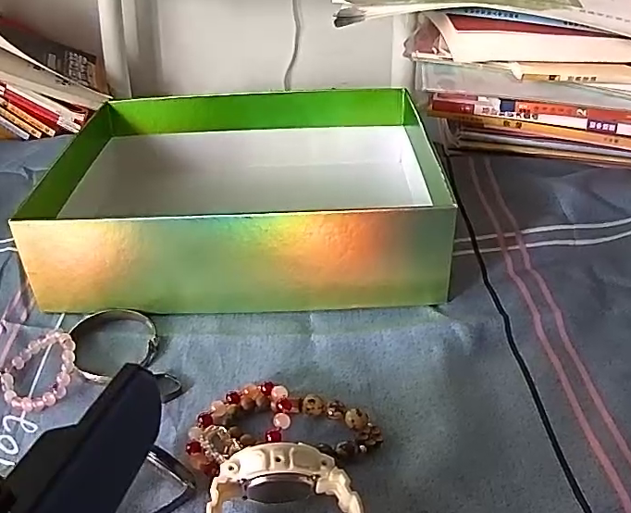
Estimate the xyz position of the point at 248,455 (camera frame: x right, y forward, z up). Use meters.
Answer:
(-0.030, 0.228, -0.083)

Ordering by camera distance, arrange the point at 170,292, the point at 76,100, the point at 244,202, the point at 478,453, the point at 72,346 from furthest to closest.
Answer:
the point at 76,100 → the point at 244,202 → the point at 170,292 → the point at 72,346 → the point at 478,453

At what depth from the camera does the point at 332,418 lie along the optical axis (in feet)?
0.932

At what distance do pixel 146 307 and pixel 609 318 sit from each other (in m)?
0.297

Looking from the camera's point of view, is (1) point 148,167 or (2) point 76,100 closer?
(1) point 148,167

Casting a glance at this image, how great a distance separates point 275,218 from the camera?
316 millimetres

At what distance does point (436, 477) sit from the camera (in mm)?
253

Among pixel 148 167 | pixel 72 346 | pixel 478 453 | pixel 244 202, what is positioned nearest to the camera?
pixel 478 453

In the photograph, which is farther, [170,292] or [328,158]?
[328,158]

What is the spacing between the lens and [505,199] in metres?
0.445

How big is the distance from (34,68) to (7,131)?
0.259ft

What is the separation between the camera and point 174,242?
325mm

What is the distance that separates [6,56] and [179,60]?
237 mm

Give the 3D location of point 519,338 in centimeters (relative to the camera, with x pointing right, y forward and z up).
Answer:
(12.1, 32.6, -5.1)

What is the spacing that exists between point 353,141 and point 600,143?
237mm

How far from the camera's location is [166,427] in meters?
0.287

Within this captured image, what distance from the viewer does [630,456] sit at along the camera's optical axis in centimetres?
24.4

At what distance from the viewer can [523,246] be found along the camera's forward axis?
399 mm

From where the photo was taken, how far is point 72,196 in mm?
417

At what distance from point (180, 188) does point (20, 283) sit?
0.166 meters

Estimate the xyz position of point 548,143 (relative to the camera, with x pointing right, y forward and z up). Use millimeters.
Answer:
(213, 486, 103)

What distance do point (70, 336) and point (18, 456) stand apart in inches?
3.53

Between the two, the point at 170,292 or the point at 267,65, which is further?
the point at 267,65
